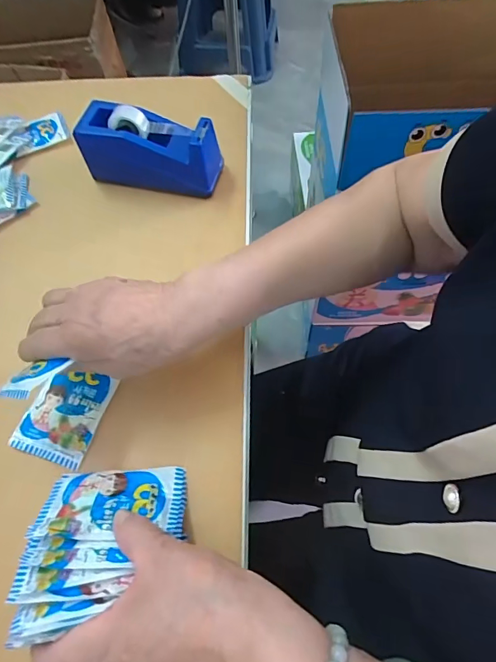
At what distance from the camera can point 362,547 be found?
1.134 feet

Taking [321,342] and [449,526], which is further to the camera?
[321,342]

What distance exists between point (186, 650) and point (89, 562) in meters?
0.088

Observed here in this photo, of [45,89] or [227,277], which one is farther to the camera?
[45,89]

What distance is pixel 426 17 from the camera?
1.761 feet

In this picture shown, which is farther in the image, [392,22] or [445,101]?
[445,101]

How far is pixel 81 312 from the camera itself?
0.290 meters

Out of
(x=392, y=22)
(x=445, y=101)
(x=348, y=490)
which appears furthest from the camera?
(x=445, y=101)

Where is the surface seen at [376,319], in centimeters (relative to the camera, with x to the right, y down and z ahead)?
(26.5, -2.4, 84.1)

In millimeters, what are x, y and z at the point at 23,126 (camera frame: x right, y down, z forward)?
(-299, -272, 538)

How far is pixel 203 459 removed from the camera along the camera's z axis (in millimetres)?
357

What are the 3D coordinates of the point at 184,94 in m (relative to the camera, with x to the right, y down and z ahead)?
(-0.091, -0.336, 0.576)

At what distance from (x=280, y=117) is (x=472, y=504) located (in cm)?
149.4

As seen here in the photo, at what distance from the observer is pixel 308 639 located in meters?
0.230

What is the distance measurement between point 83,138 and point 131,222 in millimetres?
100

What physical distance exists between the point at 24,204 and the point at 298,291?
34.5cm

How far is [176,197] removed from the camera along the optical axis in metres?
0.478

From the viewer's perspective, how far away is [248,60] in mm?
1519

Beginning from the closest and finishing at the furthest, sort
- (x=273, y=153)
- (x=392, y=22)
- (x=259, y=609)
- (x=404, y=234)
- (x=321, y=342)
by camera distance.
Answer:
1. (x=259, y=609)
2. (x=404, y=234)
3. (x=392, y=22)
4. (x=321, y=342)
5. (x=273, y=153)

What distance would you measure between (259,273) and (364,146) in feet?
0.999

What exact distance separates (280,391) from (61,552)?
31.8cm

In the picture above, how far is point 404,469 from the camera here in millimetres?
315

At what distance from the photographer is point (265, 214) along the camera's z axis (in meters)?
1.243
